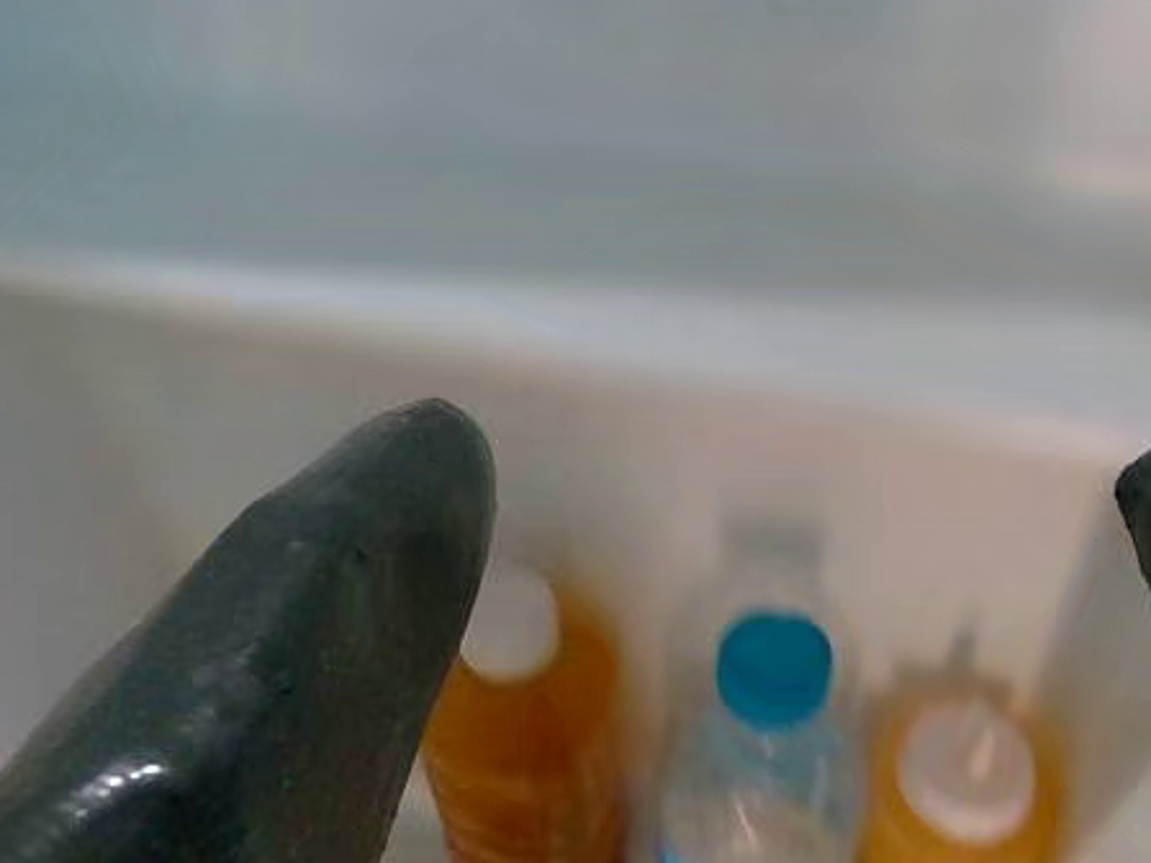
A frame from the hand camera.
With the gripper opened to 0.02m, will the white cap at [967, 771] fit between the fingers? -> no
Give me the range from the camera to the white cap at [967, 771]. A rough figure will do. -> about 0.29m
